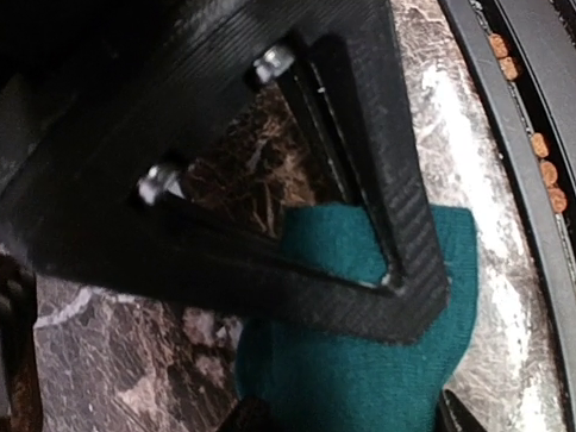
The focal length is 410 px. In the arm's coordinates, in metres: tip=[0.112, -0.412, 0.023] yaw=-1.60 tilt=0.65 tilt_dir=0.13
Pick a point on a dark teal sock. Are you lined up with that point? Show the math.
Dark teal sock: at (352, 401)
Spot straight below the gripper: (347, 408)
Gap right in the image: about 0.003 m
Gap up in the image: about 0.006 m
Image right, in the arm's axes = (cos(yaw), sin(yaw)) = (cos(-1.60), sin(-1.60)) = (-0.029, -1.000)
Image up, in the arm's axes = (-sin(yaw), cos(yaw)) = (1.000, -0.029)
Move = gap right * image right + gap up * image up = 0.003 * (-0.029, -1.000) + 0.006 * (1.000, -0.029) = (0.006, -0.003) m
New position = tip + move = (0.112, -0.412) + (0.006, -0.003) = (0.118, -0.415) m
Distance to move = sqrt(0.006^2 + (-0.003)^2) = 0.007 m
Lined up (within 0.02 m)? 0.007 < 0.02, so yes
